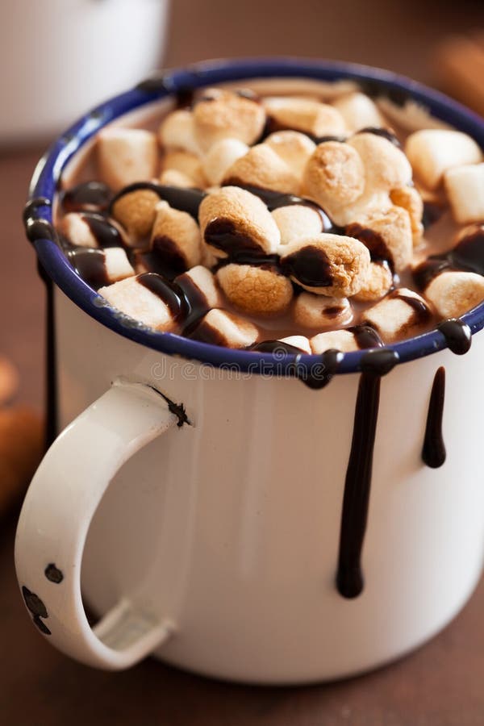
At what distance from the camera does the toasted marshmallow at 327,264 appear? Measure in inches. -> 10
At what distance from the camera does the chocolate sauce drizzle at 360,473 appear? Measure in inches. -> 10
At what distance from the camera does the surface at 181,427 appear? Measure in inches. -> 10
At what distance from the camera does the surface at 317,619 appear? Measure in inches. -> 11
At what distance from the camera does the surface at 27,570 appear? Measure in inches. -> 10
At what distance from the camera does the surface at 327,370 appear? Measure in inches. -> 10
